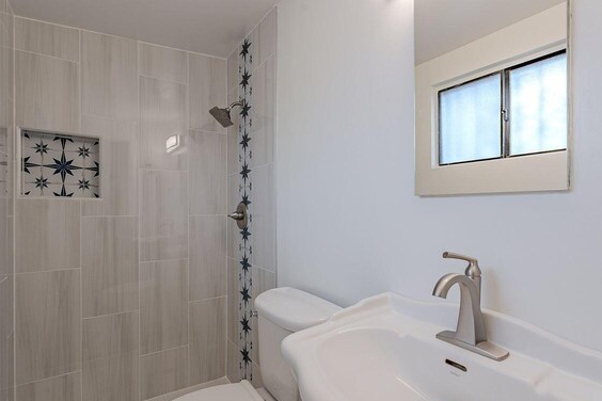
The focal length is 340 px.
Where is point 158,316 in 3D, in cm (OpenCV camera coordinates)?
(-87, 71, 209)

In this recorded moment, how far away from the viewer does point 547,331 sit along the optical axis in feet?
2.32

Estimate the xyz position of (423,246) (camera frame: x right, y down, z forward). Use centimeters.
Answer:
(35, 13, 97)

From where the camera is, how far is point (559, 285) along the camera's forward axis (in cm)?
69

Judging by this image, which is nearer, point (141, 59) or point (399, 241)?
point (399, 241)

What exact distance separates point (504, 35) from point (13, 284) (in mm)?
2304

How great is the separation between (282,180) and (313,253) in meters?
0.42

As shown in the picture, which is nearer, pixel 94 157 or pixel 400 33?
pixel 400 33

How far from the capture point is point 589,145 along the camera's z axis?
658 mm

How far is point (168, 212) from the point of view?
84.2 inches

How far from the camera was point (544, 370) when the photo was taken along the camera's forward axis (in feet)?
2.19

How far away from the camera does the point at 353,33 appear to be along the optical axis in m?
1.23

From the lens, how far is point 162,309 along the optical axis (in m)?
2.11

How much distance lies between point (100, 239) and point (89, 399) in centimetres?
89

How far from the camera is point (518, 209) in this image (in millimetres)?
762

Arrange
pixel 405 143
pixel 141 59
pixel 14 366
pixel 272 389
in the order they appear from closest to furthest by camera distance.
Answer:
pixel 405 143 → pixel 272 389 → pixel 14 366 → pixel 141 59

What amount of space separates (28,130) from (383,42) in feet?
6.08

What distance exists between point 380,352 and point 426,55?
0.83 meters

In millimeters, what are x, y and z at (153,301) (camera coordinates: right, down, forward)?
(-893, 612, 2081)

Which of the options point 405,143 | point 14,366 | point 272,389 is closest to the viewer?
point 405,143

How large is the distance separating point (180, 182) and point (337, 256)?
1.30 m

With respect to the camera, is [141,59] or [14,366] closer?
[14,366]

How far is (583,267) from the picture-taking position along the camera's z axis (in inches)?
26.0
